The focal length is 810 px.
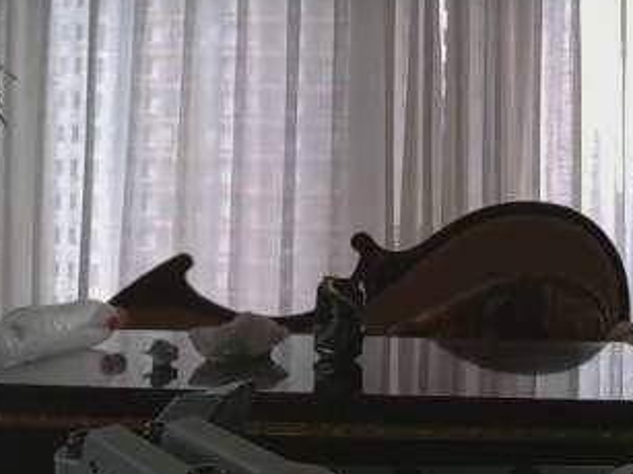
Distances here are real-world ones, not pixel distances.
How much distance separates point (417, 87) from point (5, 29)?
1.556 metres

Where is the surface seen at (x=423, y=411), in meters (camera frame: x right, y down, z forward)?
(0.099, 0.159, 0.737)

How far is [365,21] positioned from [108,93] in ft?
3.244

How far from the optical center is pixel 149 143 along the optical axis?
3040mm

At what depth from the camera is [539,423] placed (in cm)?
72.8

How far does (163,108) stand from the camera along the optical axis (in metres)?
3.036

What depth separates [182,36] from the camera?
3030 millimetres

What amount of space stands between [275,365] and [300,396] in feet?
0.469

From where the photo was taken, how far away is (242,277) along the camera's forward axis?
3001 mm

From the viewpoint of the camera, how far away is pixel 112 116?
3058 mm

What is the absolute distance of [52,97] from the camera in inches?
121.84

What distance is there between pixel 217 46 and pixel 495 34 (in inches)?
40.64

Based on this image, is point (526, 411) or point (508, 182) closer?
point (526, 411)

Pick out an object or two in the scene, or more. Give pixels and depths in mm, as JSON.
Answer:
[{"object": "wads", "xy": [52, 332], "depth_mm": 934}, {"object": "wrapper", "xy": [339, 318], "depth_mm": 902}]

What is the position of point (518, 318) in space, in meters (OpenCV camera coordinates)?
(0.525, 0.211, 2.052)

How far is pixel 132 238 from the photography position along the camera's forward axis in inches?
119.91

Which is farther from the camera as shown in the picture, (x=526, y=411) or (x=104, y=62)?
(x=104, y=62)

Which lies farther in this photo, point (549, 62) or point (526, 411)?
point (549, 62)
